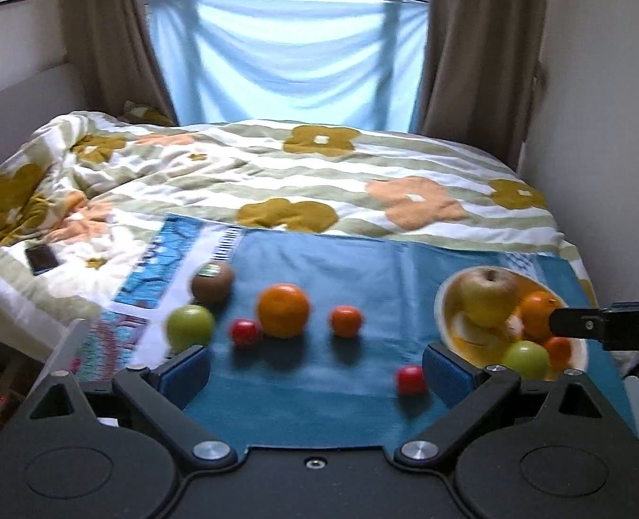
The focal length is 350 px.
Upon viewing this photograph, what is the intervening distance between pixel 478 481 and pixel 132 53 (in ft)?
6.179

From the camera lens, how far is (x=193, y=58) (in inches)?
57.17

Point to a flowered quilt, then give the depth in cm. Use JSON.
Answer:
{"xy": [275, 168], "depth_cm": 111.0}

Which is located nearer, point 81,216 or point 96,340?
point 96,340

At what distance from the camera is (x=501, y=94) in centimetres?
131.2

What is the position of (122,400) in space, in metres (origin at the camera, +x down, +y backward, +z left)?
(0.038, -0.081, 0.054)

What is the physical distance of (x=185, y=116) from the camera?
5.386 feet

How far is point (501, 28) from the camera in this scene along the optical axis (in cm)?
112.2

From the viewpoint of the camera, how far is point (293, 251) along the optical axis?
19.13 inches

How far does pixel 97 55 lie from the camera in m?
1.270

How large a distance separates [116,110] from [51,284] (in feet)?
4.267

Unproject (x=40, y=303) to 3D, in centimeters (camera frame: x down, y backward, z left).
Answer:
(9.3, -60.4, 62.2)

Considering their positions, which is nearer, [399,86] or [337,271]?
[337,271]

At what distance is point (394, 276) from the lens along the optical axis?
0.457 metres

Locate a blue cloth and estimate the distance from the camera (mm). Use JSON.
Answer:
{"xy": [322, 272], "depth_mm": 458}

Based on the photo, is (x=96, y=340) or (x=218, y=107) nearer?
(x=96, y=340)

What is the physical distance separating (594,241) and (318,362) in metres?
1.091

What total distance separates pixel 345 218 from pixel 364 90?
97.2cm

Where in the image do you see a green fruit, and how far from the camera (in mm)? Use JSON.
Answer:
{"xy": [190, 327], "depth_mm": 323}

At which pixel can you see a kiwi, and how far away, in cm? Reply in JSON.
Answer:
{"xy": [212, 282], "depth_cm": 38.6}

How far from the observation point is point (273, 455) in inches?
2.42
